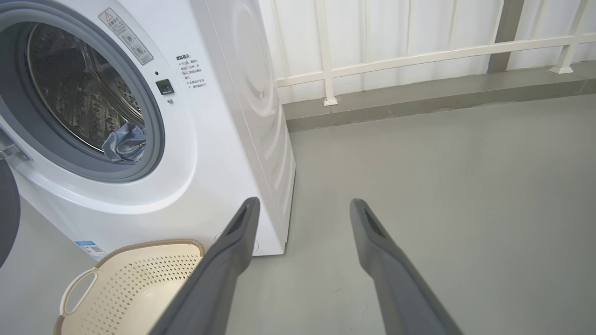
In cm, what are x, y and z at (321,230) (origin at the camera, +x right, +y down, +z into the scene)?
(6.3, 17.3, 60.5)

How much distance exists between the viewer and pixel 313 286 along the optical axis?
0.486 m

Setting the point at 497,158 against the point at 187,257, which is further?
the point at 497,158

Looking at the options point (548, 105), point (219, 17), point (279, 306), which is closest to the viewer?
point (219, 17)

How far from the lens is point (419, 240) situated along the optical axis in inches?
20.41

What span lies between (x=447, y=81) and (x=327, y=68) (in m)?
0.593

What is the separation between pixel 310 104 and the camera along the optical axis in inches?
44.93

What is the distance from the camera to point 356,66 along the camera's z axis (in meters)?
1.013

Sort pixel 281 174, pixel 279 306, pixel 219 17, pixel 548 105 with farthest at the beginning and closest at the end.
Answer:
pixel 548 105
pixel 281 174
pixel 279 306
pixel 219 17

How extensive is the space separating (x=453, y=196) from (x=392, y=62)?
67.8 centimetres

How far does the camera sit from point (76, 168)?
1.473 ft

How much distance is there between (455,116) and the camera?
938 millimetres

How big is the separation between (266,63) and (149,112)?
12.84 inches

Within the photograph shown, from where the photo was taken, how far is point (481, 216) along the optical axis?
53.0cm

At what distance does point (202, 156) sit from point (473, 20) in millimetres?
1204

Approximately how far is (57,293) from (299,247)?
0.725m

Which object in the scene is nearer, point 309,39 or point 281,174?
point 281,174

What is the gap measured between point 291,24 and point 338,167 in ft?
2.122

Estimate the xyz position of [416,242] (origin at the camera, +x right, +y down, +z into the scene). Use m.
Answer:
(0.270, 0.176, 0.515)

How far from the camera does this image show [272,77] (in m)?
0.645

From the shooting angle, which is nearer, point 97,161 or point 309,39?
point 97,161

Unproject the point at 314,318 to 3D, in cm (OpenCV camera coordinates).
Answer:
(3.1, 29.4, 43.2)

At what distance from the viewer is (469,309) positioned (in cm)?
38.5
